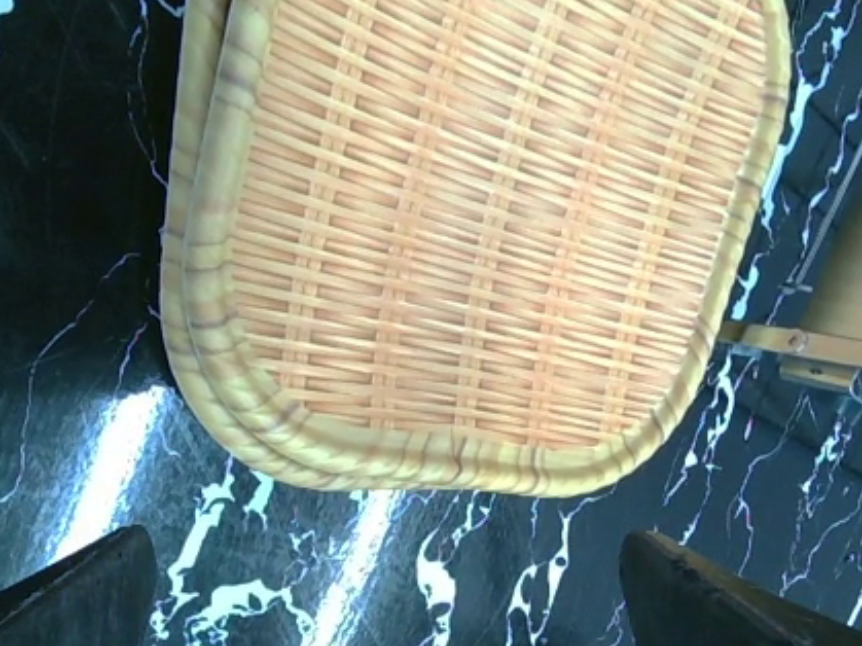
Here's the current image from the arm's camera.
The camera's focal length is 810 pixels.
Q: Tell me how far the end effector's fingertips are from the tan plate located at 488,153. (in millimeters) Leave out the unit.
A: 154
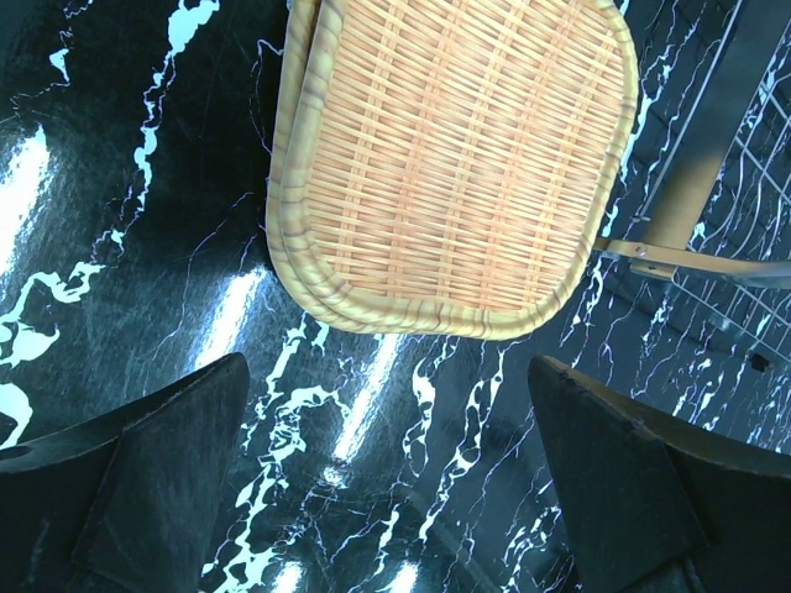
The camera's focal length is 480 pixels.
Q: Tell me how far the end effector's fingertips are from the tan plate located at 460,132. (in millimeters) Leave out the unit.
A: 159
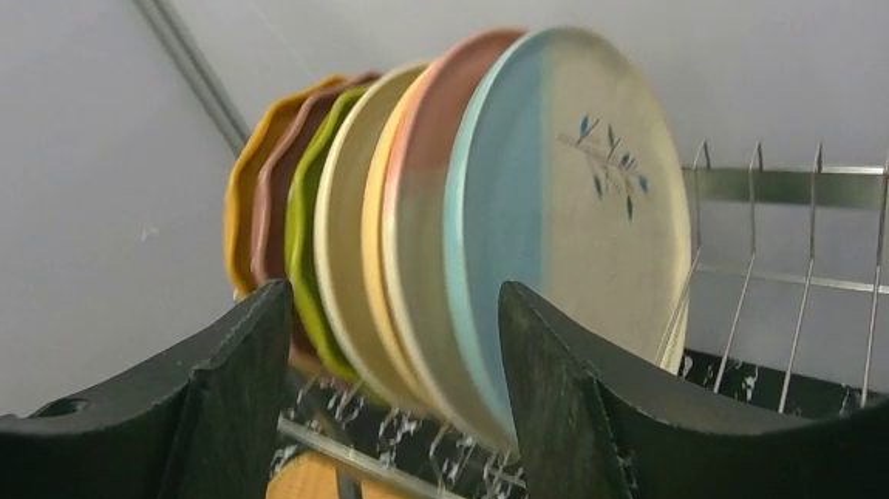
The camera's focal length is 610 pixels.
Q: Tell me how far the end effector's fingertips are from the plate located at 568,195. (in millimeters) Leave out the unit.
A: 153
